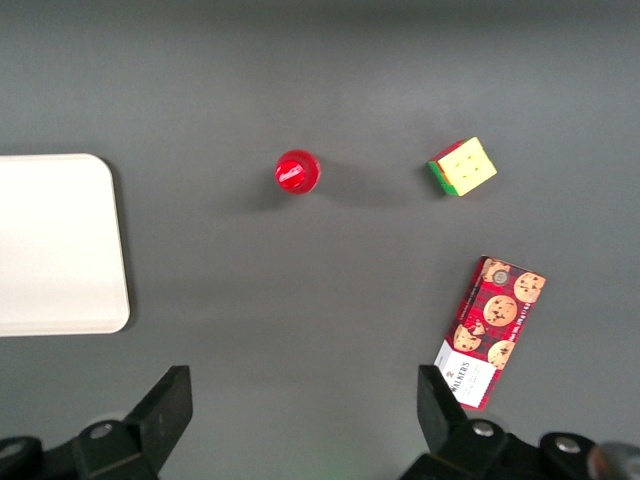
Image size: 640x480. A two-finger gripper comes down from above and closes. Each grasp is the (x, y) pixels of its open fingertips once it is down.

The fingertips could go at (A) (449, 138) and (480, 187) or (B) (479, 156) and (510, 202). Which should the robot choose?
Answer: A

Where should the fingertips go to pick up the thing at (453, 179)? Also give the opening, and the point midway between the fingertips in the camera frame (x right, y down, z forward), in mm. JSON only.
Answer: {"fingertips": [[449, 138], [474, 191]], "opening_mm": 81, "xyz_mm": [189, -104, 530]}

